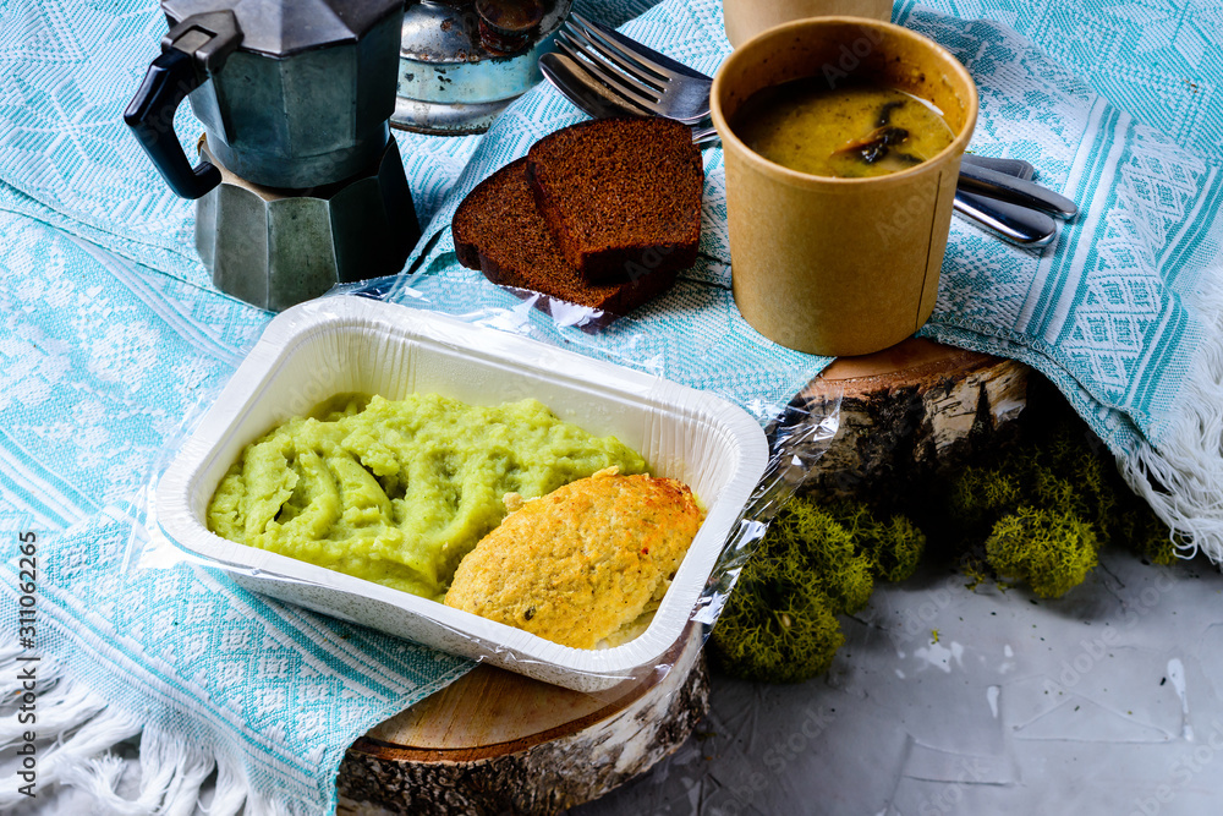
### Not the pixel distance, the real one: how far is the brown paper cup at x=840, y=223 from the foil food container at x=480, y=379 in centimeters?
about 14.1 centimeters

### Find the real distance, not the image one, between the slice of rye bread at x=532, y=248 and the breaded cutlet at x=580, y=558. Use centimeters.
about 15.8 centimeters

### depth from camera for the fork at x=636, y=71
Use centimeters.
about 74.4 centimeters

### What distance is the brown paper cup at x=840, y=223 from the camera at in centimeters?
about 60.1 centimeters

